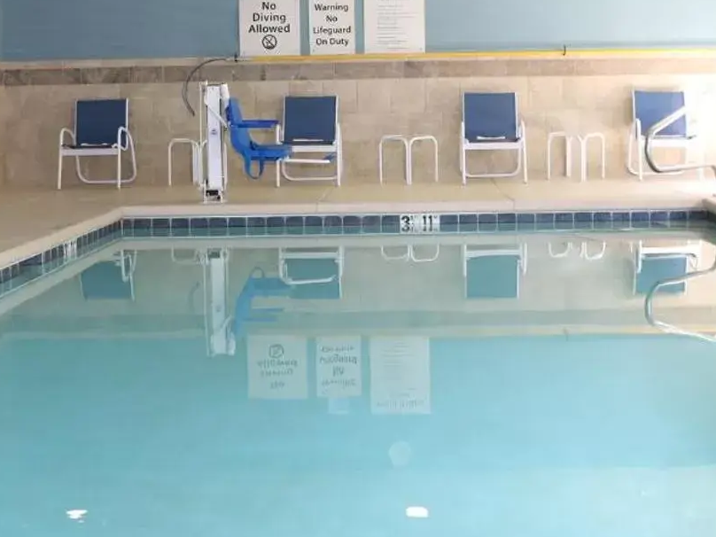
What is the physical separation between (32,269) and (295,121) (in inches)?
150

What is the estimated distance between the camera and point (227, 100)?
334 inches

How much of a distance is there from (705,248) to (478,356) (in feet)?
9.79

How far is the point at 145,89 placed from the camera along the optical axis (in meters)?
10.2

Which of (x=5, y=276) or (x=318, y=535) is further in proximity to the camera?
(x=5, y=276)

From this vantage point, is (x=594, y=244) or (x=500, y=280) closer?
(x=500, y=280)

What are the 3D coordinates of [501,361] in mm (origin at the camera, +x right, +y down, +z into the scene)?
(484, 306, 4203)

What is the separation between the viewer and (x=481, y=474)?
302cm

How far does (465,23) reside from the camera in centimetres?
1008

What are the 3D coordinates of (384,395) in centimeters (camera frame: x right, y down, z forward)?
(8, 38, 379)

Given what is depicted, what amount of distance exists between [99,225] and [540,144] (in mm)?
4057

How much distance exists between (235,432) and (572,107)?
7146 mm

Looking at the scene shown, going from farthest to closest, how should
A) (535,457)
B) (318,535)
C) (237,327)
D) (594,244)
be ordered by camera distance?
(594,244)
(237,327)
(535,457)
(318,535)

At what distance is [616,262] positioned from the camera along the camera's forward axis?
632 centimetres

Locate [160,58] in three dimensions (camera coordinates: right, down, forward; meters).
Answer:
(-1.61, -1.72, 10.21)

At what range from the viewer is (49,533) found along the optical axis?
2734 millimetres

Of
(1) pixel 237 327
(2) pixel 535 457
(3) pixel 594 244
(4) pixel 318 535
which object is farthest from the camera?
(3) pixel 594 244

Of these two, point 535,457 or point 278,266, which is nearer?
point 535,457

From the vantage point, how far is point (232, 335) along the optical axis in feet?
15.6

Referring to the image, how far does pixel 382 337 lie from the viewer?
15.1ft

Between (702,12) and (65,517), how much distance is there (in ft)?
27.4

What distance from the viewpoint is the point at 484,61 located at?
1002cm

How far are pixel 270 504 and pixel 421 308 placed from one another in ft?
7.78
